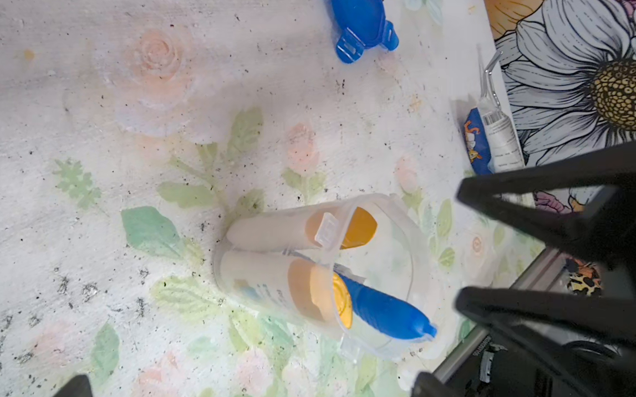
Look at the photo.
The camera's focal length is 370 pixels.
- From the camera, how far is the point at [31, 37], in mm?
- 213 millimetres.
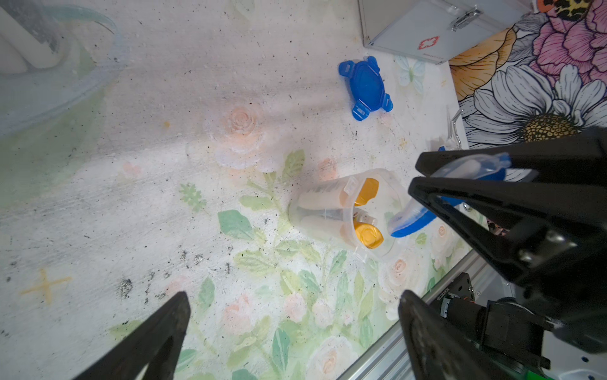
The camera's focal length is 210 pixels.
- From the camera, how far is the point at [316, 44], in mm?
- 356 millimetres.
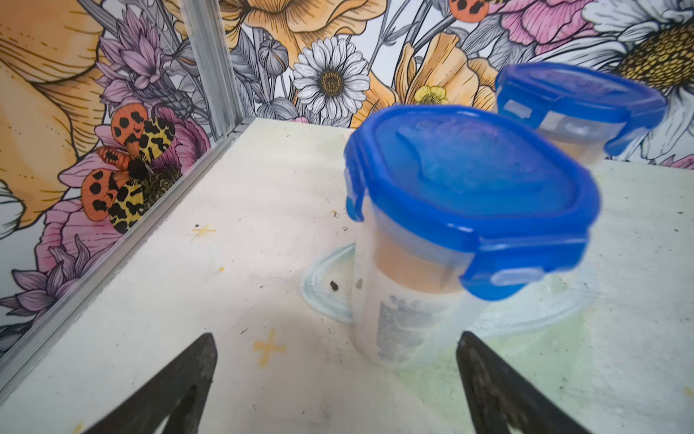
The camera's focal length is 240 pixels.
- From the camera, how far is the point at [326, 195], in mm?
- 287 millimetres.
